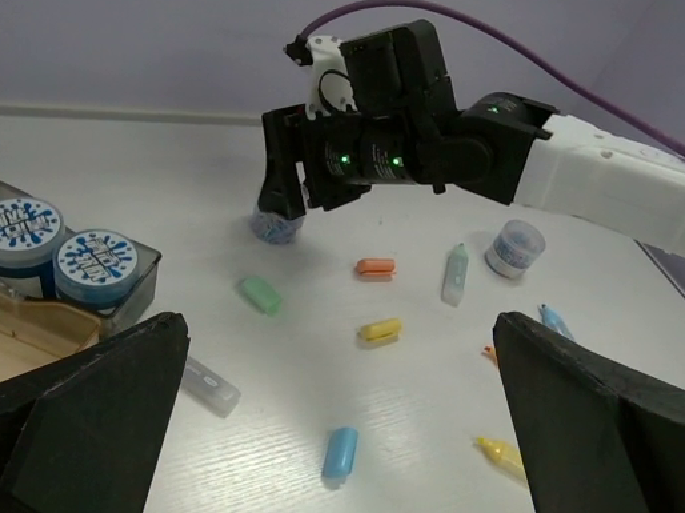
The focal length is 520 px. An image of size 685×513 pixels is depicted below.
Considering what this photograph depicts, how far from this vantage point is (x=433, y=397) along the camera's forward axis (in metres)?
0.52

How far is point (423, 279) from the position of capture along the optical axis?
0.62 meters

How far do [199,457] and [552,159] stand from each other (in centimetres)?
34.4

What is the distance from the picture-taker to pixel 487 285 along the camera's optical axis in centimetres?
65.1

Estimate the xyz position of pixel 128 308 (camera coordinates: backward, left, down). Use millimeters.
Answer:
(-435, 177, 43)

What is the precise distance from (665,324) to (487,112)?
21.10 inches

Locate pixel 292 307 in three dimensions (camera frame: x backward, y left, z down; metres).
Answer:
(-0.538, 0.051, 0.052)

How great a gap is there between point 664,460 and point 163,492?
39.7 centimetres

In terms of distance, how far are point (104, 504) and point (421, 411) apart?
0.43 m

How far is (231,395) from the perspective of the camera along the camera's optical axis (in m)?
0.45

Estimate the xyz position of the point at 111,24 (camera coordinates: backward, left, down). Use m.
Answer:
(-0.610, 0.267, -0.267)

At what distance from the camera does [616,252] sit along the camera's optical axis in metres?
0.79

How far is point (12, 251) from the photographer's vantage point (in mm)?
404

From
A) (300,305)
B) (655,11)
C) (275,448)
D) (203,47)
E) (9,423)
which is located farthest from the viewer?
(655,11)

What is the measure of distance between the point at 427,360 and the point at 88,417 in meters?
0.47

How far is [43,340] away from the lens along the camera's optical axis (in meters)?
0.43

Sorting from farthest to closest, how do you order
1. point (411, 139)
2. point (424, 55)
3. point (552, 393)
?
point (411, 139), point (424, 55), point (552, 393)

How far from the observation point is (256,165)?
2.196 feet

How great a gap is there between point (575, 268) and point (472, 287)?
0.640 feet

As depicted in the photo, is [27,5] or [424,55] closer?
[424,55]

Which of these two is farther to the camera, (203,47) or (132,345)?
(203,47)

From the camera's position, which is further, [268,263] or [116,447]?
[268,263]

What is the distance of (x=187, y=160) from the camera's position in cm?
63.8
